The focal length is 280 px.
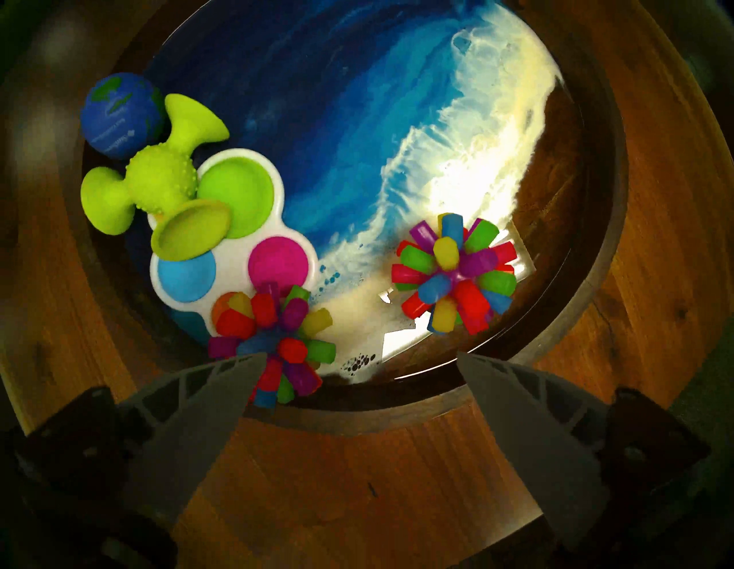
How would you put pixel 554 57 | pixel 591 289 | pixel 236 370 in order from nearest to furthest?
pixel 236 370
pixel 591 289
pixel 554 57

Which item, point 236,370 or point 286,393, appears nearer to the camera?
point 236,370

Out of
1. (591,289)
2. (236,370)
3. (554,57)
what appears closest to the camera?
(236,370)

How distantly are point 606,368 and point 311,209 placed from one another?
29.5cm

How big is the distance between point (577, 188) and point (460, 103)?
0.118 meters

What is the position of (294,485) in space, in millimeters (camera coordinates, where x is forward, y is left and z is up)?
(217, 57, -172)

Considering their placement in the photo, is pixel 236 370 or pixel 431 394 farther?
pixel 431 394

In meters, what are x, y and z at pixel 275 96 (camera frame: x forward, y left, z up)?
(0.201, 0.067, 0.144)

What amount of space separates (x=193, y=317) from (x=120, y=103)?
0.512 ft

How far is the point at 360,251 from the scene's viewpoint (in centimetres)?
20.3

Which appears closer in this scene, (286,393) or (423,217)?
(286,393)

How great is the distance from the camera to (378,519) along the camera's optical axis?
219 millimetres

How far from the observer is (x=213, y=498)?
8.49 inches

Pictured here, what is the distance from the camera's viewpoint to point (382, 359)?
0.670ft

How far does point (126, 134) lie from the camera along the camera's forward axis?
0.157 m

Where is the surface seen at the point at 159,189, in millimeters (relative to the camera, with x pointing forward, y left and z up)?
(153, 122, 56)

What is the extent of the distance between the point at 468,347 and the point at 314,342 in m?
0.118

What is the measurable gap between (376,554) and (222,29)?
1.633ft

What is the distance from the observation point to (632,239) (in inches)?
8.70

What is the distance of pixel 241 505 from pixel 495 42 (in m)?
0.462

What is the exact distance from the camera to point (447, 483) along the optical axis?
0.220m

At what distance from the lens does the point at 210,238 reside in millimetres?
175

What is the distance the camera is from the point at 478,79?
20.1cm
